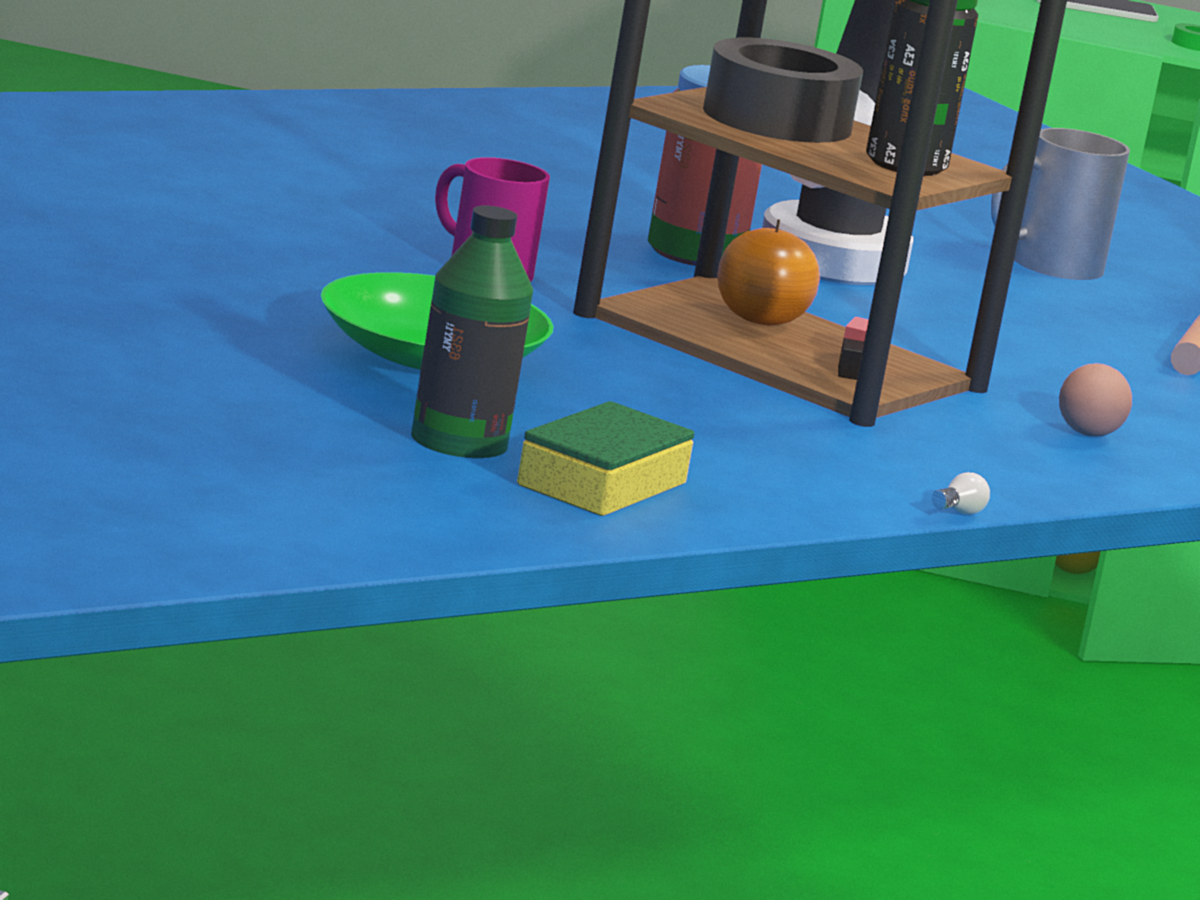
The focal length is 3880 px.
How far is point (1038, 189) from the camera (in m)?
3.260
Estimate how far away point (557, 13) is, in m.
6.167
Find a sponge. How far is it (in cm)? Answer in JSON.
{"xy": [605, 458], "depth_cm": 253.6}
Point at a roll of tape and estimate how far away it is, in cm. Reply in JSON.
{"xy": [782, 90], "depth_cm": 285.6}
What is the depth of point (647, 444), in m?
2.575
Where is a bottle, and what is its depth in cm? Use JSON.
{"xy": [474, 343], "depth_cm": 258.1}
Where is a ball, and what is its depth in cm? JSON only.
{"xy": [1095, 400], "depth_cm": 284.0}
